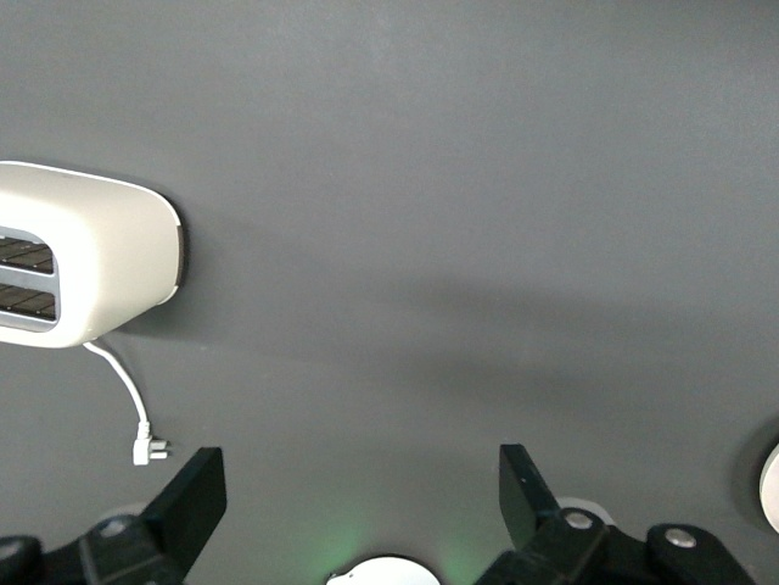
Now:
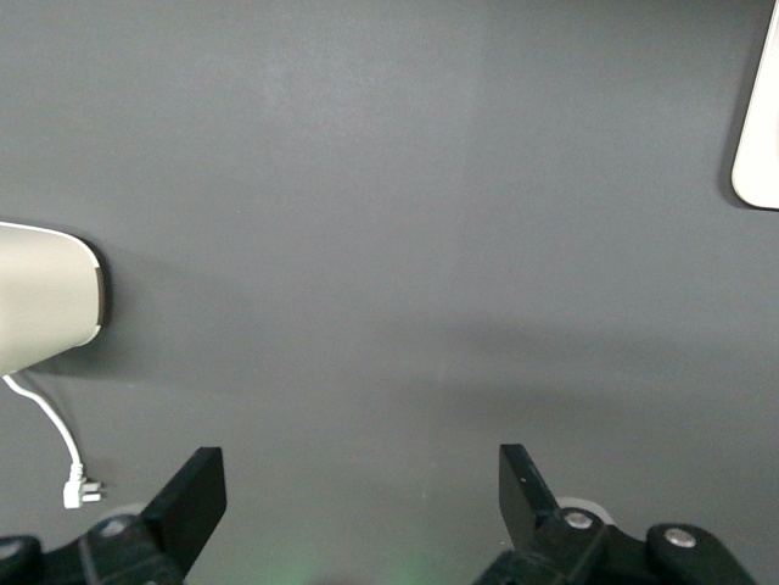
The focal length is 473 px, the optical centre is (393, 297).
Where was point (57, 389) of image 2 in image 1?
[126, 347]
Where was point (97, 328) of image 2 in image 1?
[175, 289]
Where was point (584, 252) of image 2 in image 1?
[688, 239]
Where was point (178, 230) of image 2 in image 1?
[265, 191]
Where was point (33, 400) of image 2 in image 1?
[103, 357]
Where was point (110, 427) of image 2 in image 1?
[179, 388]
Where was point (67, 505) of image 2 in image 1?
[136, 461]
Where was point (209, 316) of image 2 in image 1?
[292, 281]
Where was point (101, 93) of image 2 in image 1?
[191, 35]
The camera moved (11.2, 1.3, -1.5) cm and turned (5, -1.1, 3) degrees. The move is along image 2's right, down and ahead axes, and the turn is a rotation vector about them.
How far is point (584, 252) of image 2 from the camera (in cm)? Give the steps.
Match in image 1: (688, 239)
Lens distortion: small
With the camera's turn undone = (688, 239) rotated by (-5, 1.1, -3) degrees = (696, 264)
Parallax in x = 696 - 584 = 112 px
Pixels from centre = 696 - 393 = 303 px
Depth = (focal length * move right - pixels from centre * move ahead) / parallax = (473 * 11.2 - 303 * (-1.5)) / 112 = (5297.6 - (-454.5)) / 112 = 5752.1 / 112 = 51.4 cm
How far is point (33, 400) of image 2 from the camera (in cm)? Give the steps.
Match in image 1: (103, 357)
Lens distortion: small
With the camera's turn undone = (103, 357) rotated by (-5, 1.1, -3) degrees = (115, 414)
Parallax in x = 115 - 33 = 82 px
Pixels from centre = 115 - 393 = -278 px
Depth = (focal length * move right - pixels from centre * move ahead) / parallax = (473 * 11.2 - (-278) * (-1.5)) / 82 = (5297.6 - 417) / 82 = 4880.6 / 82 = 59.5 cm
